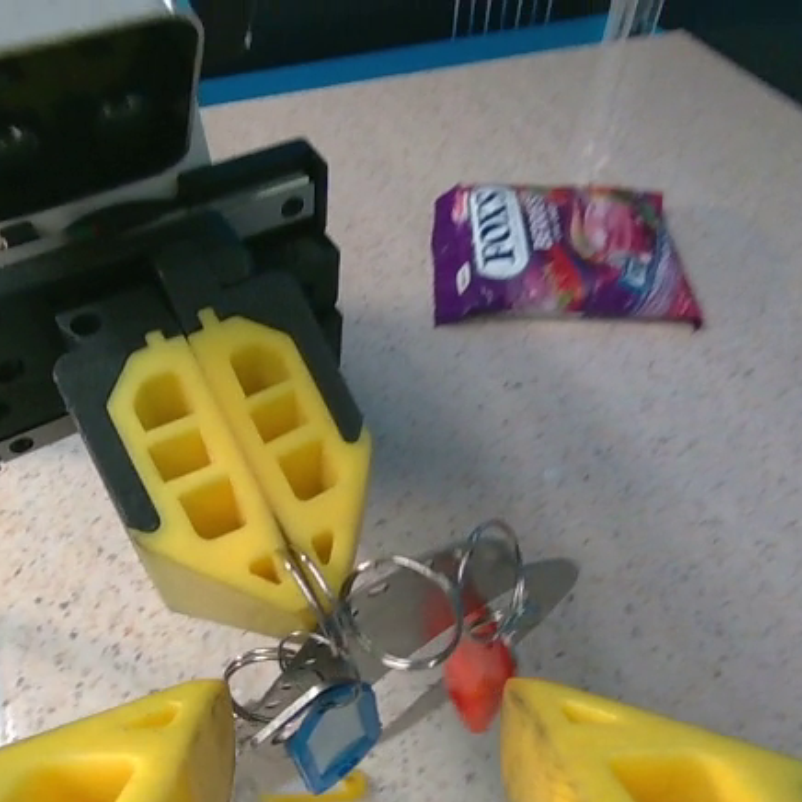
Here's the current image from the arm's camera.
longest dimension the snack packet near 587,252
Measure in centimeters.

Lengthwise, the snack packet near 587,252 comes in at around 15.7 centimeters.

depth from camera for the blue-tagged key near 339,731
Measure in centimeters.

Looking through the camera, the blue-tagged key near 339,731 is about 13.9 centimeters away.

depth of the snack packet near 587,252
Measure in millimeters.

The snack packet near 587,252 is at a depth of 454 millimeters.

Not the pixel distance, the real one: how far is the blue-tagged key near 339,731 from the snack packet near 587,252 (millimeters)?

From the blue-tagged key near 339,731 to the snack packet near 587,252 it is 391 millimeters.

